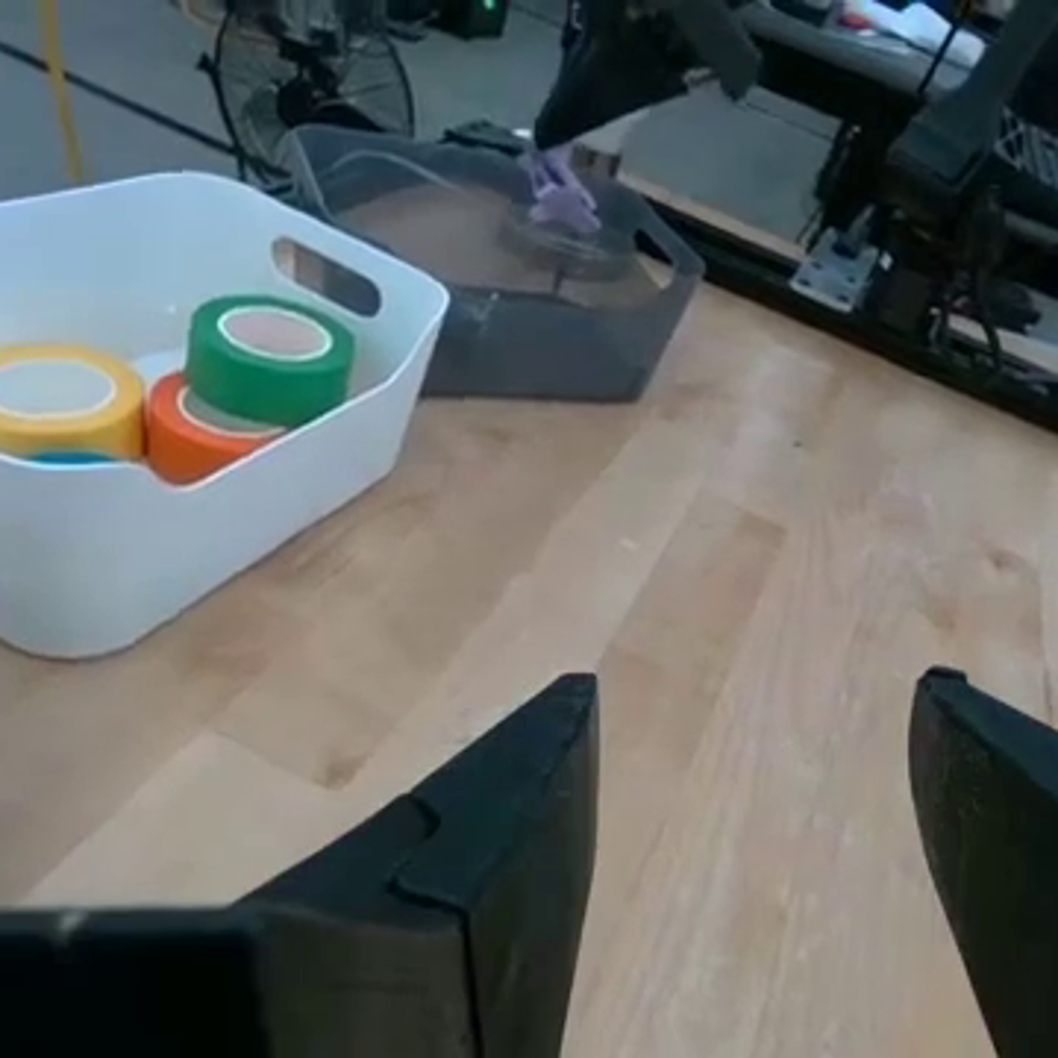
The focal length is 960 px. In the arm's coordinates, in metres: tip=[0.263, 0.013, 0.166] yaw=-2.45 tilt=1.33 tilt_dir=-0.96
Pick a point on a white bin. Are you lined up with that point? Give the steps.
White bin: pixel (374, 307)
Spot straight below the gripper: below the image
Error right in the image: about -0.102 m
Error up in the image: about 0.300 m
Image right, in the arm's axes = (cos(yaw), sin(yaw)) = (cos(-2.45), sin(-2.45)) = (-0.770, -0.638)
Image up, in the arm's axes = (-sin(yaw), cos(yaw)) = (0.638, -0.770)
Move = error right * image right + error up * image up = -0.102 * (-0.770, -0.638) + 0.300 * (0.638, -0.770) = (0.270, -0.166) m
New position = tip + move = (0.263, 0.013) + (0.270, -0.166) = (0.533, -0.153) m
Distance to move = sqrt(0.270^2 + (-0.166)^2) = 0.317 m
Lined up (within 0.02 m)? 0.317 >= 0.02, so no
